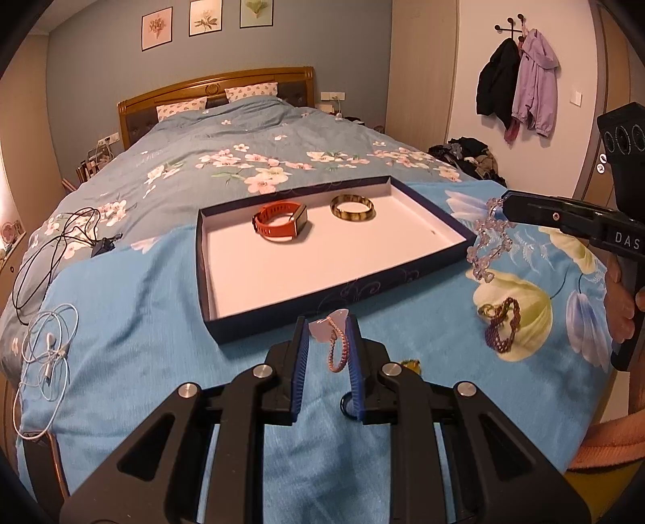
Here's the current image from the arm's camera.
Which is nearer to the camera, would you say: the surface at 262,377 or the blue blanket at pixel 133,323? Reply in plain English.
The surface at 262,377 is the nearer one.
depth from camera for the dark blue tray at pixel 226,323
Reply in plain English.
Roughly 17.0 cm.
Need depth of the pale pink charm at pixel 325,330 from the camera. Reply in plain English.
It's 12.5 cm away.
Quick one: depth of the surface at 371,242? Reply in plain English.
Around 29.2 cm.
